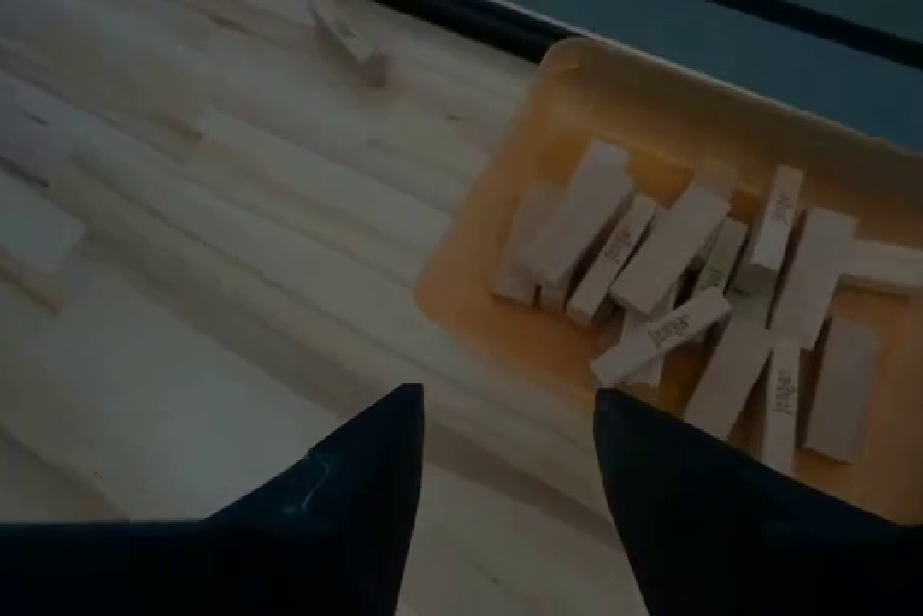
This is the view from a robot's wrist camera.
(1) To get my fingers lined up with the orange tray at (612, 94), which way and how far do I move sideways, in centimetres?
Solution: Right 8.0 centimetres
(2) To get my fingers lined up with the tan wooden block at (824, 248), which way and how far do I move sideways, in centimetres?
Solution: Right 18.4 centimetres
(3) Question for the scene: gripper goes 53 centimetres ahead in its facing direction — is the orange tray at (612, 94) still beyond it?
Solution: Nope
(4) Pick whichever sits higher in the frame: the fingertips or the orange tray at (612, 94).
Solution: The orange tray at (612, 94)
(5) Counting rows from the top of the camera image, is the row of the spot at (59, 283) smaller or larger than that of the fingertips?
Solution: Smaller
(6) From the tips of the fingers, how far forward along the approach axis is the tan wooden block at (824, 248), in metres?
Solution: 0.196 metres
